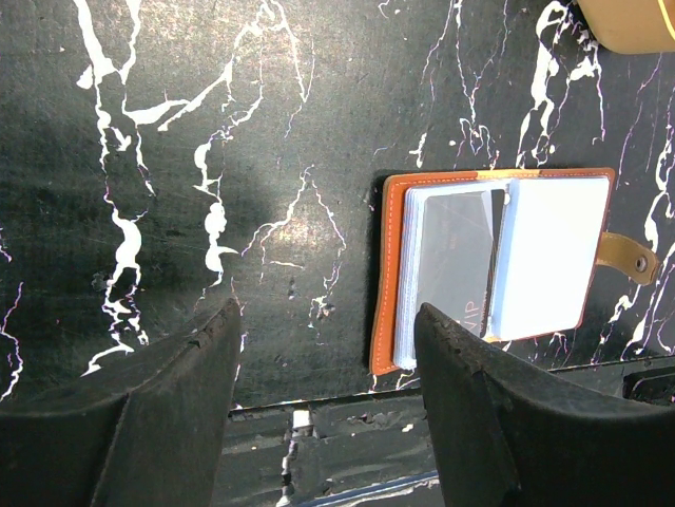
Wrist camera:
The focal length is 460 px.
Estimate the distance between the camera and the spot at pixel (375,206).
~21.7 cm.
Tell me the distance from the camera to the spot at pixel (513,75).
~23.1 cm.
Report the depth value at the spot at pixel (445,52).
~21.0 cm.
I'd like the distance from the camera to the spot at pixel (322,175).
~20.0 cm.
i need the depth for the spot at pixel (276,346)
~21.5 cm.
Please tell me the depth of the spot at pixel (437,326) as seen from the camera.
~12.1 cm.
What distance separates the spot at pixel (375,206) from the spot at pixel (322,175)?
~3.2 cm.
